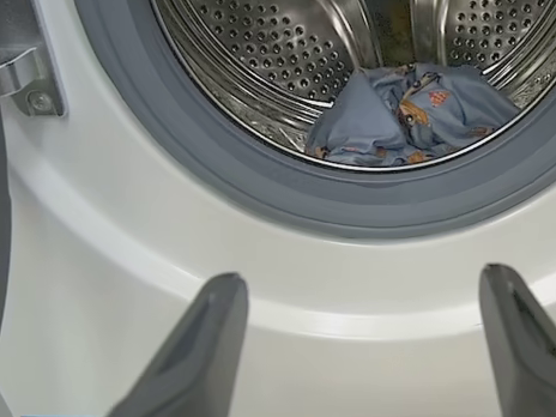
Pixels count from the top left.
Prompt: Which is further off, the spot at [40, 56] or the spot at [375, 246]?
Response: Farther: the spot at [375, 246]

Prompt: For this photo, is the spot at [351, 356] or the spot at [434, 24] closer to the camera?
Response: That's the spot at [351, 356].

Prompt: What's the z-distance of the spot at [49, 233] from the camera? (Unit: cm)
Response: Close to 38.3 centimeters.

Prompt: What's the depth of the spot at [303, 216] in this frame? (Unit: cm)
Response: The depth is 37.9 centimeters.

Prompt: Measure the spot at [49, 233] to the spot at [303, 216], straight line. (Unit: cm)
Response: It's about 15.4 centimeters.

